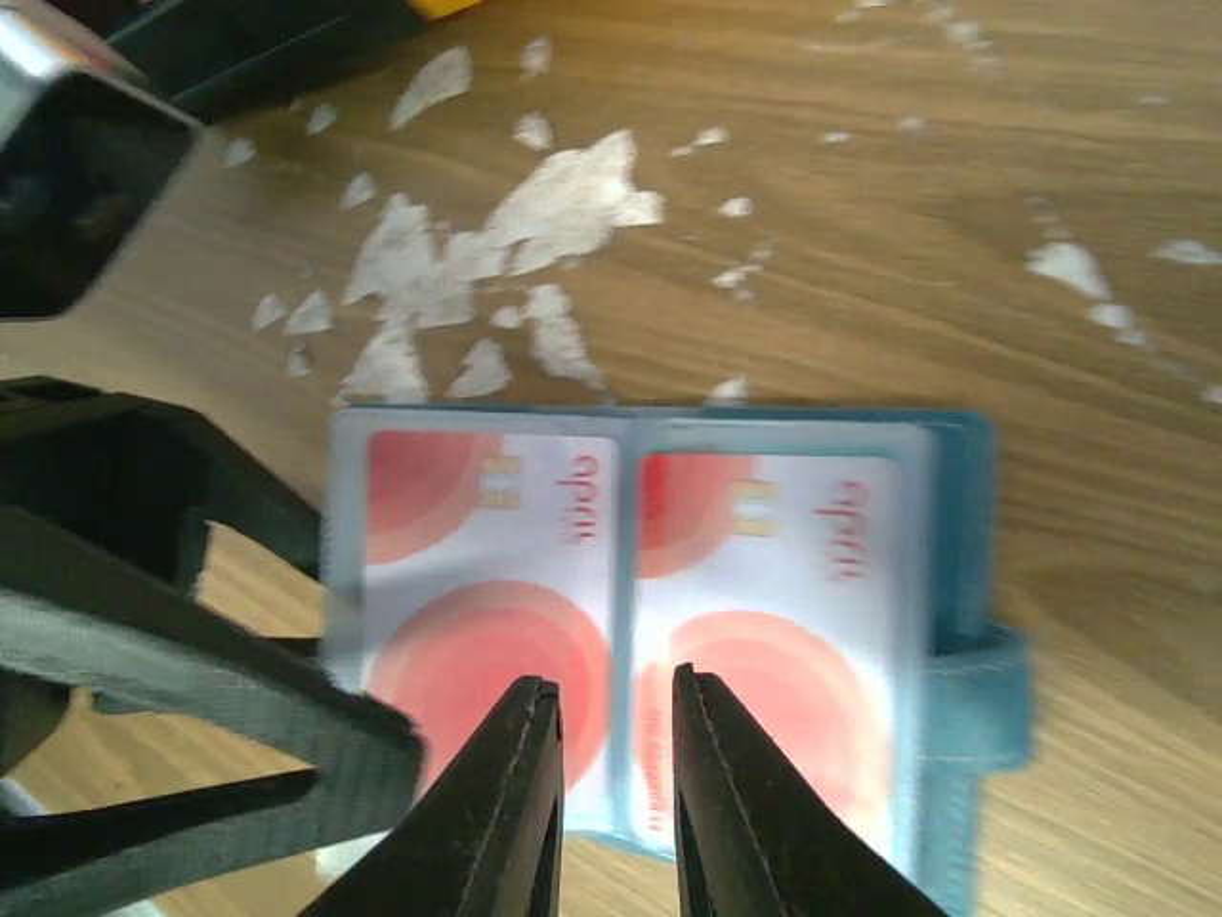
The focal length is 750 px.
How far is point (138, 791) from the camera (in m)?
0.247
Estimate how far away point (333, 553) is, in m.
0.162
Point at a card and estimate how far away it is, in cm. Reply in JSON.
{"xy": [489, 526], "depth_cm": 16.5}
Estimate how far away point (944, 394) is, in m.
0.151
